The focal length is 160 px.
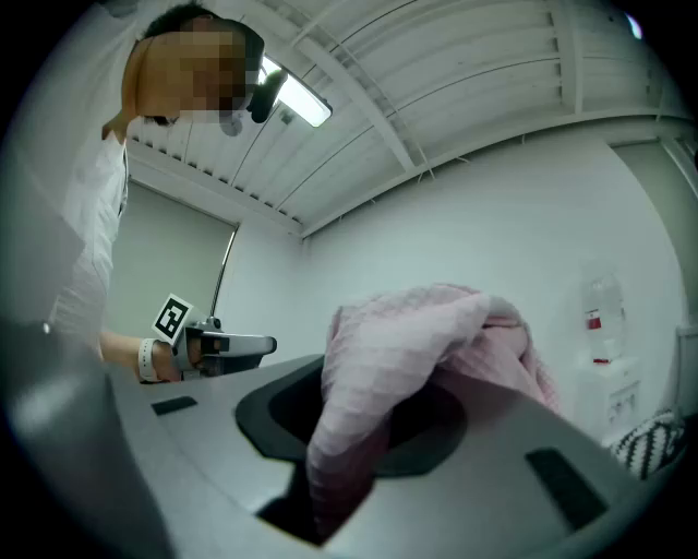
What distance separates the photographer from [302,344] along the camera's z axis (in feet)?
6.106

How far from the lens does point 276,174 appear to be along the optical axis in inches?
61.34

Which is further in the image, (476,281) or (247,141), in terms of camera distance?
(247,141)

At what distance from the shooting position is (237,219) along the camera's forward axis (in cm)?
185.4

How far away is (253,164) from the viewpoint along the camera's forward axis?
1403 mm

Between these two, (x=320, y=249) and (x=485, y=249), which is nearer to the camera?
(x=485, y=249)

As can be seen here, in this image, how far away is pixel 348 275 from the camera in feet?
5.551

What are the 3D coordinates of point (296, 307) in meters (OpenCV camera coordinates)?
(-0.752, 0.435, 2.167)

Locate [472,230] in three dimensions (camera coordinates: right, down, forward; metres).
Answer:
(0.874, -0.321, 1.010)

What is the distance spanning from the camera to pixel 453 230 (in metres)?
1.115

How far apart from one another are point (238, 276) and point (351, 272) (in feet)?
4.208

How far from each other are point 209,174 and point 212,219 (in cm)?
55.9

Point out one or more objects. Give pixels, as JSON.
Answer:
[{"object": "cloth", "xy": [404, 351]}]

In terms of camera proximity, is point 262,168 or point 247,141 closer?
point 247,141

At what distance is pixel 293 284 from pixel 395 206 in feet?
5.255

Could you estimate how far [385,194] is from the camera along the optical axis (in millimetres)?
1705

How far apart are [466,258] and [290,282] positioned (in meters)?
1.998

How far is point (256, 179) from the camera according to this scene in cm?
160.1
